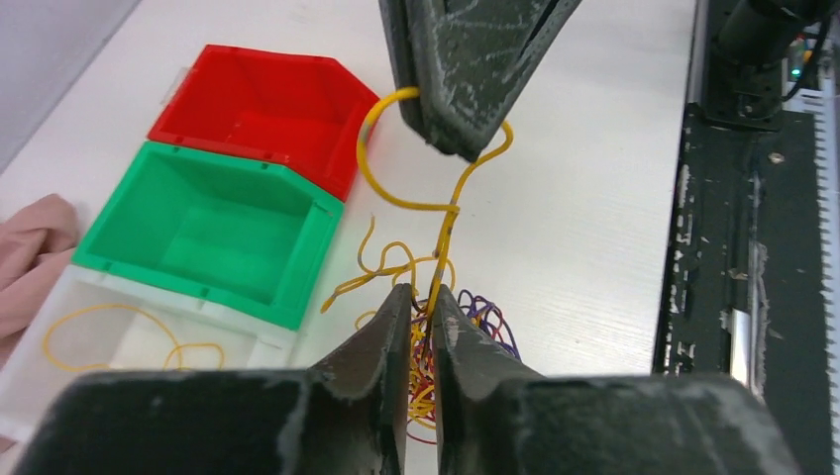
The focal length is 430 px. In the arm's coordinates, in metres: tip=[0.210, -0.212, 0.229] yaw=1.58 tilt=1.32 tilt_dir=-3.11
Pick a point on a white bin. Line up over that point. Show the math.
White bin: at (112, 336)
Where the gripper would land: (457, 373)
Offset right in the image ≈ -0.301 m
Offset up in the image ≈ 0.036 m
Image right, in the arm's axes = (cos(yaw), sin(yaw)) = (cos(1.58), sin(1.58)) = (-0.009, 1.000)
Image up, in the arm's axes = (-sin(yaw), cos(yaw)) = (-1.000, -0.009)
Move = offset right · image right + offset up · image up = -0.301 · (-0.009, 1.000) + 0.036 · (-1.000, -0.009) = (-0.033, -0.301) m
New position = tip + move = (0.210, -0.212) + (-0.033, -0.301) = (0.177, -0.513) m
Length of the move = √((-0.033)² + (-0.301)²) = 0.303 m
Lined up before moving (within 0.02 m)? 0.303 ≥ 0.02, so no
